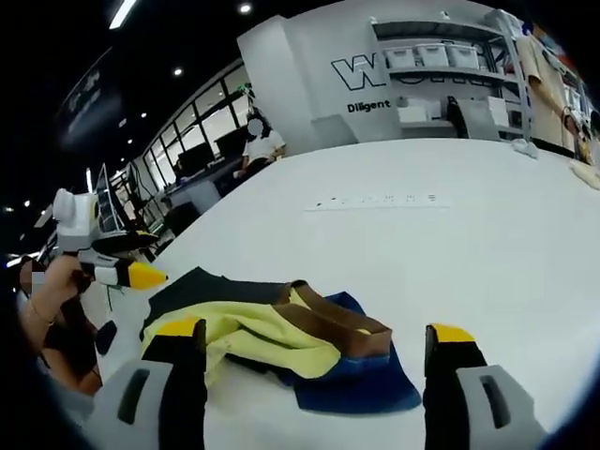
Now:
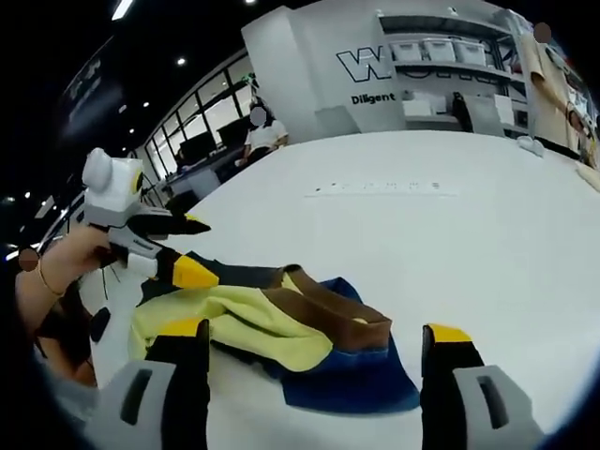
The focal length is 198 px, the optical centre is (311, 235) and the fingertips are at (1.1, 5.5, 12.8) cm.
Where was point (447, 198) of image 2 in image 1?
[443, 209]
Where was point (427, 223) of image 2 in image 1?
[424, 235]
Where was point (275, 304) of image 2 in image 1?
[285, 318]
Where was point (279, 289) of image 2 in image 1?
[288, 304]
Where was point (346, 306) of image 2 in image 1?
[350, 318]
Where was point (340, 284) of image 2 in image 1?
[344, 298]
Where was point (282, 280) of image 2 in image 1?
[290, 295]
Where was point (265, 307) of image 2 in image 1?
[277, 321]
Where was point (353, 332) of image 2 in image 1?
[358, 342]
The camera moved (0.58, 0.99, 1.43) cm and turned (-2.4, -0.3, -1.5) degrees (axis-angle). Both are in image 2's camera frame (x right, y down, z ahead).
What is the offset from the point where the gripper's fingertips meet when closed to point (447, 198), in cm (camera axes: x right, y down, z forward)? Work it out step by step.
In image 1: (443, 209)
Lens distortion: too large to triangulate
Depth ≈ 25.6 cm
Right of the camera ≈ 21.7 cm
Down from the camera ≈ -5.8 cm
From the fingertips = (right, down, depth) - fingertips = (21.7, -5.8, 25.6) - (1.1, 5.5, 12.8) = (20.6, -11.3, 12.8) cm
If I closed now, would that point be between the fingertips? no
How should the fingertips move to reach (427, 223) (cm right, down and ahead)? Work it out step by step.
In image 1: (424, 235)
Lens distortion: too large to triangulate
Depth ≈ 22.8 cm
Right of the camera ≈ 15.2 cm
Down from the camera ≈ -1.5 cm
From the fingertips = (right, down, depth) - fingertips = (15.2, -1.5, 22.8) - (1.1, 5.5, 12.8) = (14.1, -7.0, 10.0) cm
If I closed now, would that point be between the fingertips? no
